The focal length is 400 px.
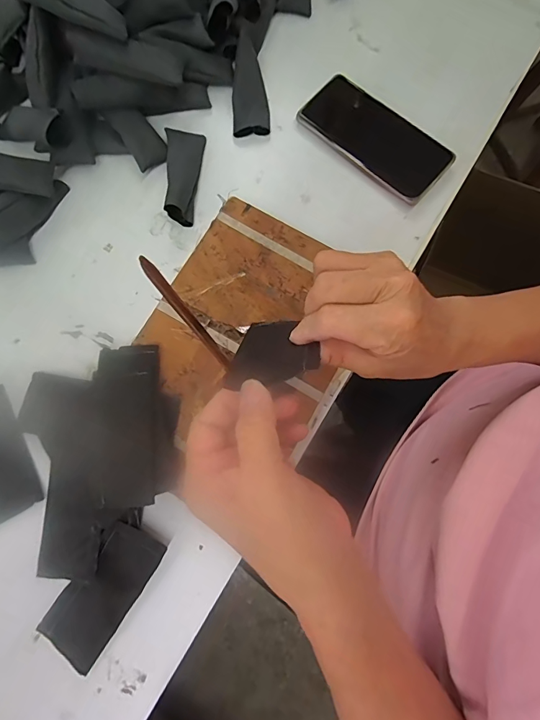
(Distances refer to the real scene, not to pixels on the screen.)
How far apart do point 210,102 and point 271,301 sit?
0.251 m

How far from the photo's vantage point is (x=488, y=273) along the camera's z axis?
1.119 m

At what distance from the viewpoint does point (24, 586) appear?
35.3 cm

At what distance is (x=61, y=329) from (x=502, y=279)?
3.713 ft

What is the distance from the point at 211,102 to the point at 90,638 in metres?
0.537

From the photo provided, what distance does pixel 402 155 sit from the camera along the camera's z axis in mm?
416

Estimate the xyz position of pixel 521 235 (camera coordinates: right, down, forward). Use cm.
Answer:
(58.2, -29.2, 92.4)

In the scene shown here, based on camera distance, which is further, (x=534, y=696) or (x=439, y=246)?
(x=439, y=246)

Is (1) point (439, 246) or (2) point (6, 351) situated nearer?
(2) point (6, 351)

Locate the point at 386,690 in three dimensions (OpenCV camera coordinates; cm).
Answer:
(5.7, 16.2, 20.4)

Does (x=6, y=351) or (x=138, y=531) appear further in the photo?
(x=6, y=351)

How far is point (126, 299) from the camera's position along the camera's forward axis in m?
0.397

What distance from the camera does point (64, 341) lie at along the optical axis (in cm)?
38.8

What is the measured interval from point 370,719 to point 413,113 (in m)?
0.504

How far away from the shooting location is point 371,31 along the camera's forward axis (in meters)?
0.455

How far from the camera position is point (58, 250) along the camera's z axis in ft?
1.332

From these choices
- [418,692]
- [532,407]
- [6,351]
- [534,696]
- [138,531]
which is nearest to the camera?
[534,696]

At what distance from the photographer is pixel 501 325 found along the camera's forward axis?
26.1 cm

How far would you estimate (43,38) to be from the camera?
1.173 ft

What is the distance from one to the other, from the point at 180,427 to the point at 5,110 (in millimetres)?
403

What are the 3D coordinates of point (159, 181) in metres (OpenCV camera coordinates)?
(-0.117, -0.189, 0.413)

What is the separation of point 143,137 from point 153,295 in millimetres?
169

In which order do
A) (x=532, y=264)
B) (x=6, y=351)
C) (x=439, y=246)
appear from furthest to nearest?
(x=439, y=246) > (x=532, y=264) > (x=6, y=351)
